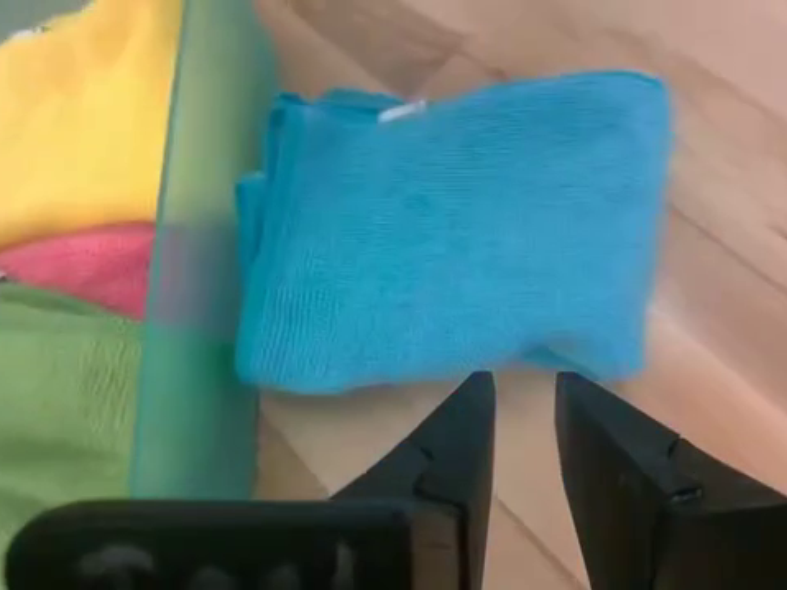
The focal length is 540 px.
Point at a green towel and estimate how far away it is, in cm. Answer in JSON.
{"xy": [41, 352], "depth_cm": 16.4}
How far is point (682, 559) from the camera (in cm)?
5.4
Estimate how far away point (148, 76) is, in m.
0.199
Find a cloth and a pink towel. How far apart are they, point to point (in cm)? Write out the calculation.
Cloth: at (447, 227), depth ≈ 16.8 cm
Pink towel: at (89, 263), depth ≈ 18.8 cm
Gap in the image plane ≈ 12.9 cm
Depth gap = 18.8 - 16.8 = 2.0 cm
Total distance = √(gap in the image plane² + depth gap²) = √(12.9² + 2.0²) = 13.1 cm
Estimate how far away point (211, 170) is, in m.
0.178
